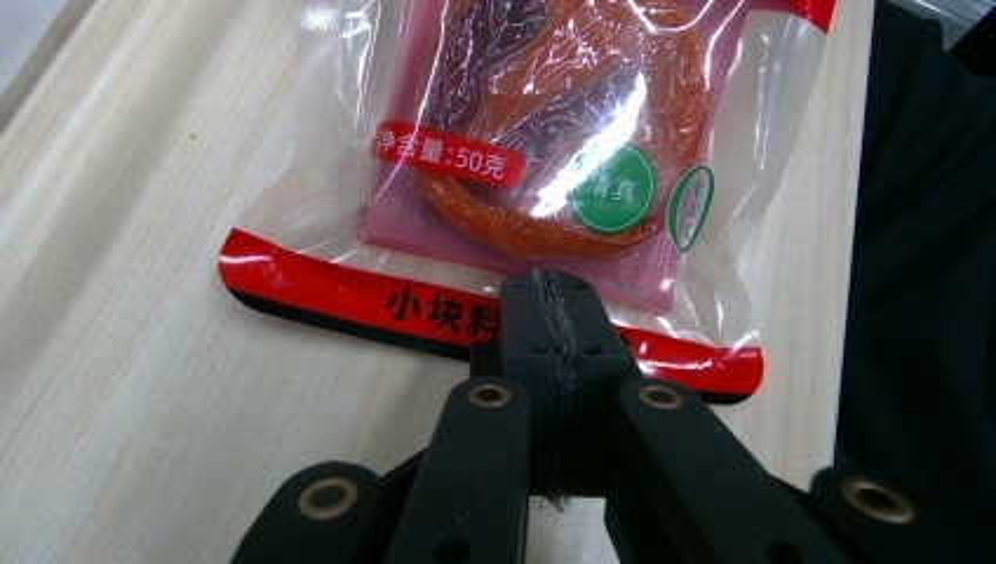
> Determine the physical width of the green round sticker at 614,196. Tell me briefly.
That'd be about 19 mm.
